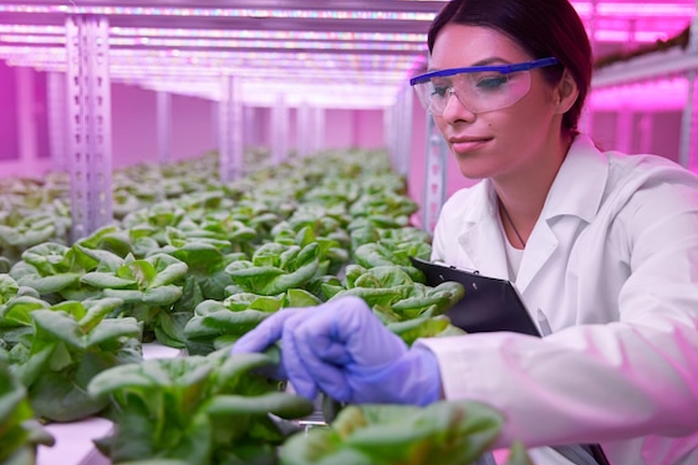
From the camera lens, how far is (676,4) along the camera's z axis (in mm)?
9212

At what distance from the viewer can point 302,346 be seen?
1.27m

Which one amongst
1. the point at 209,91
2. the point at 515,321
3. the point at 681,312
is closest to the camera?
the point at 681,312

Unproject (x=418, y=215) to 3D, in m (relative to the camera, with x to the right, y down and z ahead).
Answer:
(0.47, -0.11, 5.09)

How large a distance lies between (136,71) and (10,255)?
3.50 meters

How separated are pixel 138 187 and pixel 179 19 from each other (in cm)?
220

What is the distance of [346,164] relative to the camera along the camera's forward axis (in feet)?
29.4

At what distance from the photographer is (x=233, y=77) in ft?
22.0

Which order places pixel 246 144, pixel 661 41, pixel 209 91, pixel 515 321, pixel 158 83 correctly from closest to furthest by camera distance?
pixel 515 321 → pixel 661 41 → pixel 158 83 → pixel 209 91 → pixel 246 144

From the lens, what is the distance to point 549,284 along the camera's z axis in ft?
6.62

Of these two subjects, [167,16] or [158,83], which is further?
[158,83]

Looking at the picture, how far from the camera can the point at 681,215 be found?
1638 millimetres

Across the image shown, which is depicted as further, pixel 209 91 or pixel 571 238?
pixel 209 91

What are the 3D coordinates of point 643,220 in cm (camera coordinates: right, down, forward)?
(67, -3, 173)

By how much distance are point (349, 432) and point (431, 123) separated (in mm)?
2590

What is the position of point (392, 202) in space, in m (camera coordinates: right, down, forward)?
(0.24, -0.17, 4.10)

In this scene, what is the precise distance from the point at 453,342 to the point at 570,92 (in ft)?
3.32

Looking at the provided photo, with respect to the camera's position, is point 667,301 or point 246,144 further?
point 246,144

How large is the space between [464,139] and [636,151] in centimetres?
1383

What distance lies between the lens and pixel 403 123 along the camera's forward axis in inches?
294

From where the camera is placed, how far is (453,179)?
11.2ft

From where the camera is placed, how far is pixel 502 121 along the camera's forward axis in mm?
1874

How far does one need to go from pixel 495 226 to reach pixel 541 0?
0.69 meters
